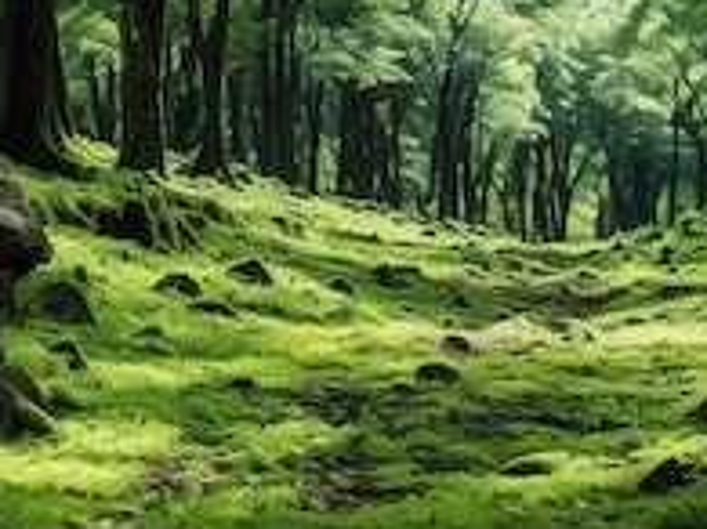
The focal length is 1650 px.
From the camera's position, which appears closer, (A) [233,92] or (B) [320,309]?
(B) [320,309]

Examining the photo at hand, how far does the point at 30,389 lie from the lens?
1209 cm

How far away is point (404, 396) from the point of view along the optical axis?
15098 millimetres

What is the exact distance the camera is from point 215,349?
16.8m

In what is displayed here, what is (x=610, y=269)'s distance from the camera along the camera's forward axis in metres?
37.8

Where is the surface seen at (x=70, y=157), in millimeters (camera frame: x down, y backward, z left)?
(-1828, -28156, 4788)

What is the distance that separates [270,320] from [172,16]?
37.4m

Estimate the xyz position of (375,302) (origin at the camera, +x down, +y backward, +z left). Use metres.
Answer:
(0.55, -24.41, -0.33)

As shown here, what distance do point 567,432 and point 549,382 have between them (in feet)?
10.1

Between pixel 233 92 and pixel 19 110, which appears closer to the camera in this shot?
pixel 19 110

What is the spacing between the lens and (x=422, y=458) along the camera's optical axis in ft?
39.4

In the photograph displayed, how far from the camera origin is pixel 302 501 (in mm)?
10203

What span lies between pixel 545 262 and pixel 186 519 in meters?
34.5

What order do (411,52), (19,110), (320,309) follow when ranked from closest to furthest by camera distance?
(320,309) < (19,110) < (411,52)

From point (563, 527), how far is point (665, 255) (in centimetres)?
2827

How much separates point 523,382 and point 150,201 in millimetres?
8845

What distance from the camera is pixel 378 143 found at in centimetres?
7860

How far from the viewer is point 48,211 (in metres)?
20.7

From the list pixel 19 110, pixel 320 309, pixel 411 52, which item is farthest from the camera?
pixel 411 52

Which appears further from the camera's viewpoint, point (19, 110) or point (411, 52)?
point (411, 52)

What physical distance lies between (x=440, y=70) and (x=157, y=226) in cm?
4720

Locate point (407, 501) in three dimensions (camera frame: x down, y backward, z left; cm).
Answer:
(142, -1005, -33)

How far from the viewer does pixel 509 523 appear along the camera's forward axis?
9.52m
